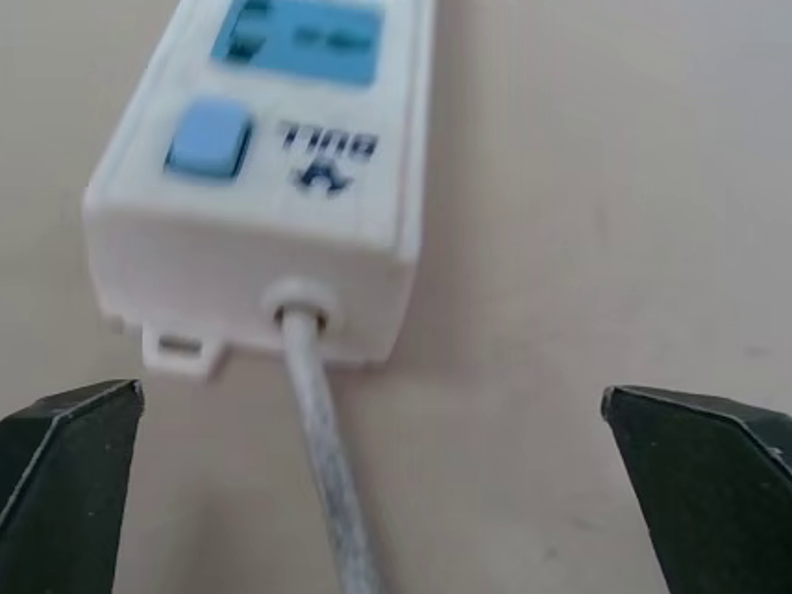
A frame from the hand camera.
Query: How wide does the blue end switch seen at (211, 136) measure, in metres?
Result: 0.013 m
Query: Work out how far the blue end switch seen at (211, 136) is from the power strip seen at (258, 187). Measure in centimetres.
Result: 1.4 cm
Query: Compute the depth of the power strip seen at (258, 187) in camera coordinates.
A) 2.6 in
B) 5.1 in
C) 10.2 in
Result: B
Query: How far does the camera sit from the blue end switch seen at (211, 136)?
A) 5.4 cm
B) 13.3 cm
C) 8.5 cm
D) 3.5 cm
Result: B
